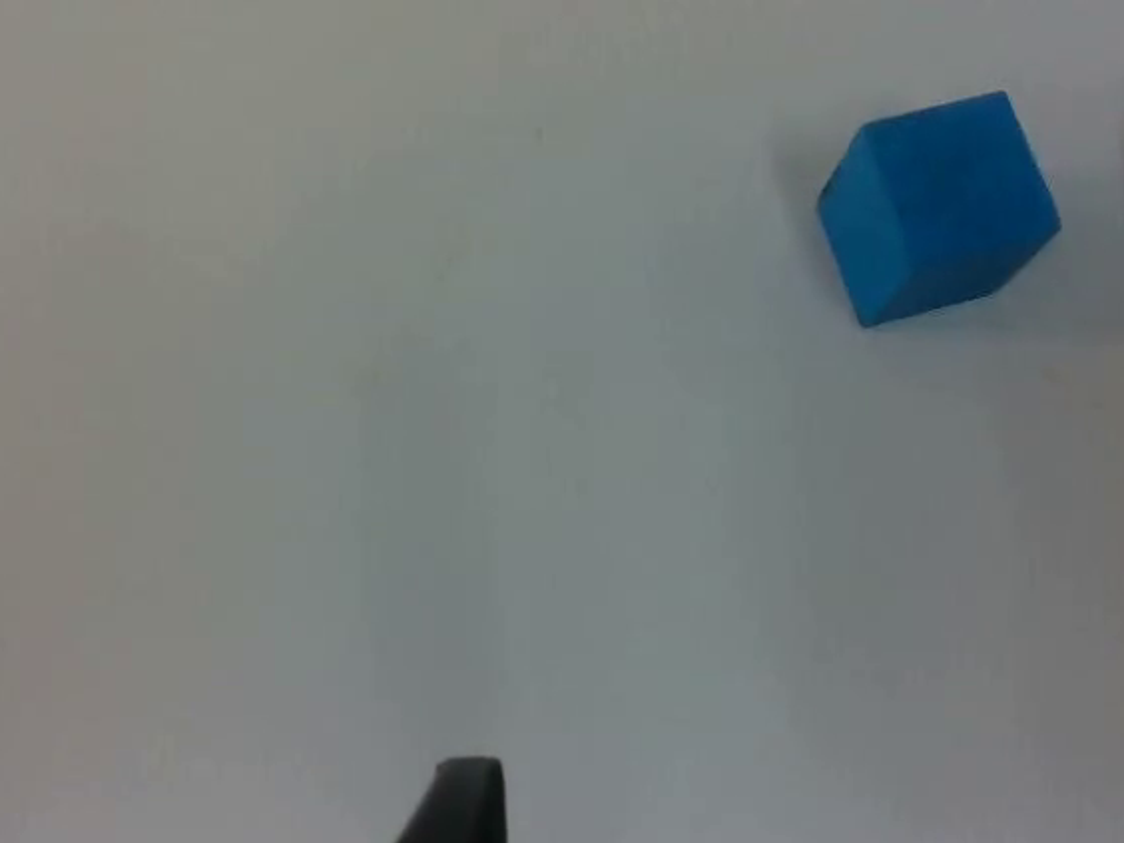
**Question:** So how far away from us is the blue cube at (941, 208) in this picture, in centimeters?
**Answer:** 37.3 centimeters.

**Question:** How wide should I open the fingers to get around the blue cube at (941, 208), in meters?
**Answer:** 0.070 meters.

